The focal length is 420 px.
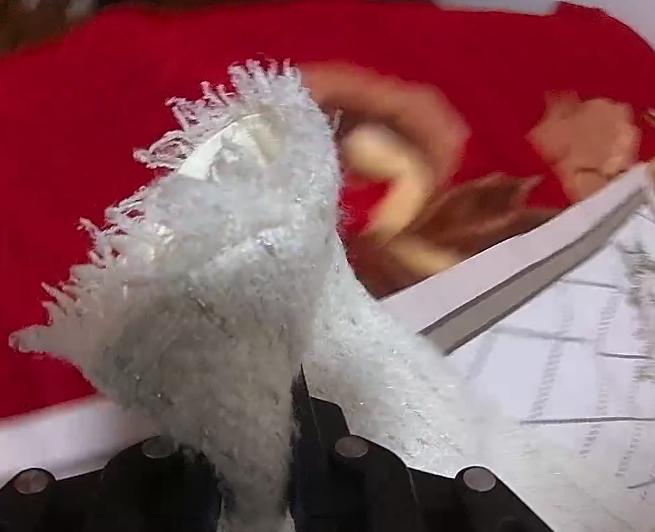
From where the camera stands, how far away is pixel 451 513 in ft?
0.22

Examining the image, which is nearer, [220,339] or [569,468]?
[220,339]

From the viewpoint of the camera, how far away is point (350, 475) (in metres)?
0.07

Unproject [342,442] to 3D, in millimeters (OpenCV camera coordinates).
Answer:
(4, 36, 80)

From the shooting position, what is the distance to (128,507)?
0.05m

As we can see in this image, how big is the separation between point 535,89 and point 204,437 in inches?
16.98

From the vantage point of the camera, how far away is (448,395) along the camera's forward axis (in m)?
0.18

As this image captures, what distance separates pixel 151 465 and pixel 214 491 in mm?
13

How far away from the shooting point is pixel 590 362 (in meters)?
0.23

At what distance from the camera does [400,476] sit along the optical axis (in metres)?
0.07

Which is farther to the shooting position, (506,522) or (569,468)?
(569,468)

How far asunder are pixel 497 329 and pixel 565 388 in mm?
67

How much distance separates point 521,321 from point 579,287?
0.07m

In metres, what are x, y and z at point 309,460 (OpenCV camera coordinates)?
(-0.002, 0.039, 0.077)

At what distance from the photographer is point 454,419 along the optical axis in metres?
0.17

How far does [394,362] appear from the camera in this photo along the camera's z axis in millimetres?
163

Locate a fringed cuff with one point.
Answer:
(220, 203)
